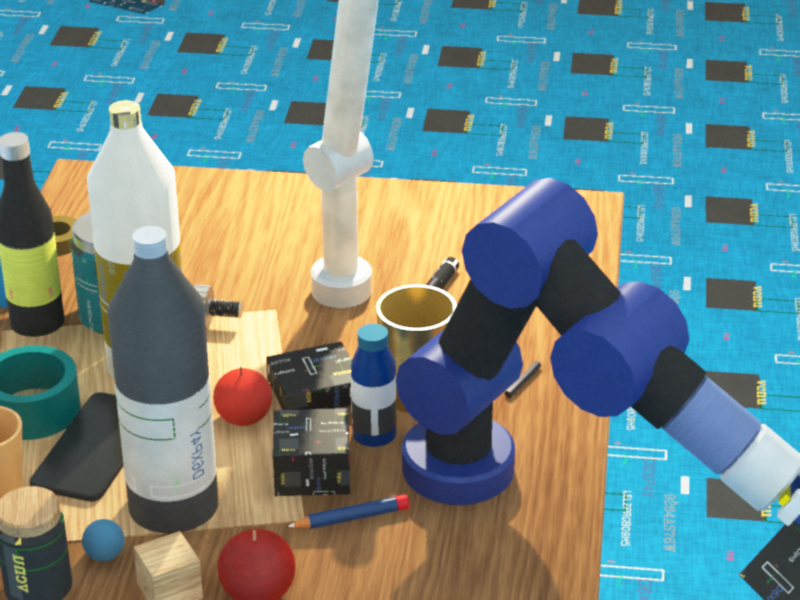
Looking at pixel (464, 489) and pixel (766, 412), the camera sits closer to pixel (464, 489).
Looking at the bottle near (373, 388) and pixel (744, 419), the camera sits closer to pixel (744, 419).
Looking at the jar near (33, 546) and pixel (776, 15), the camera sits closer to the jar near (33, 546).
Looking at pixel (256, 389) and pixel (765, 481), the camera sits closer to pixel (765, 481).
